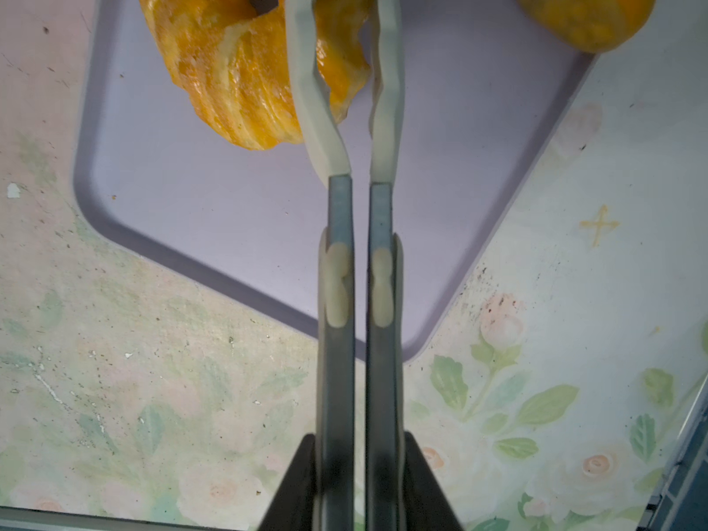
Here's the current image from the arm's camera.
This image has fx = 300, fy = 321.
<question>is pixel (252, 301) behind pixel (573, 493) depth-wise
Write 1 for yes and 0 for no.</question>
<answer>0</answer>
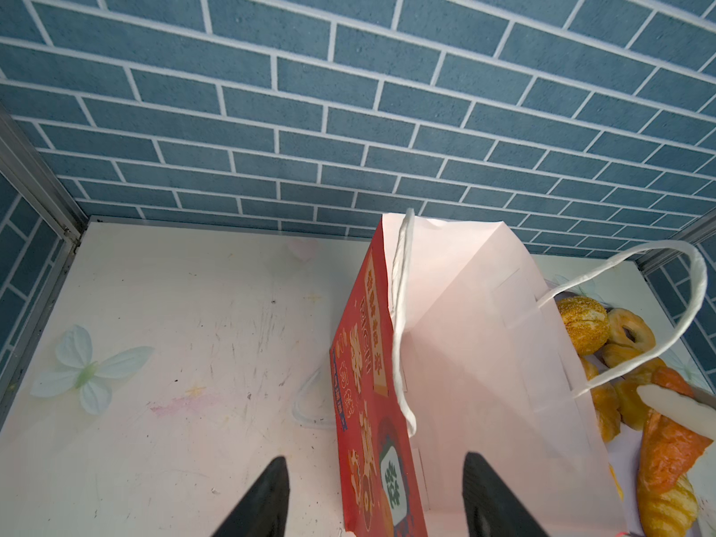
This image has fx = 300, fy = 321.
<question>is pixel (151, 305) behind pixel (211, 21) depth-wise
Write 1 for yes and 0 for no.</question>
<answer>1</answer>
